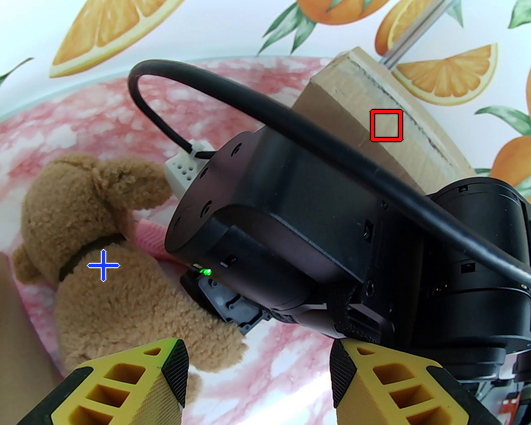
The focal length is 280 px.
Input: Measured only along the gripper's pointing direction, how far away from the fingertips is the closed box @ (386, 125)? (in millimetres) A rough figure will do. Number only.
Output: 167
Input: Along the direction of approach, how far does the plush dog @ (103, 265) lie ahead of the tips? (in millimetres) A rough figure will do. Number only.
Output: 72
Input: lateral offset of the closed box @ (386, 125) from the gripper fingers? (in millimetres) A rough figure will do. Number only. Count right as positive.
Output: +127
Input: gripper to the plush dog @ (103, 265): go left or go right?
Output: left
